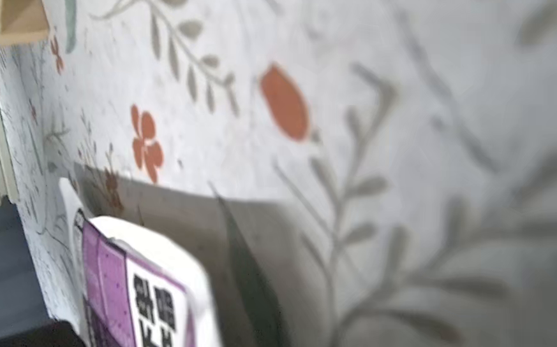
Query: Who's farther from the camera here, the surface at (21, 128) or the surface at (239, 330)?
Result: the surface at (21, 128)
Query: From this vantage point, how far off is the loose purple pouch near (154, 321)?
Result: around 88 mm
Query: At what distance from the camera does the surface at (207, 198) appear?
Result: around 74 mm
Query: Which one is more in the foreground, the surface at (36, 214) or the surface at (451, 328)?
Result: the surface at (451, 328)
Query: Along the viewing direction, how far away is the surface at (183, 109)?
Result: around 73 mm
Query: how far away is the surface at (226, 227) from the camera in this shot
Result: around 71 mm
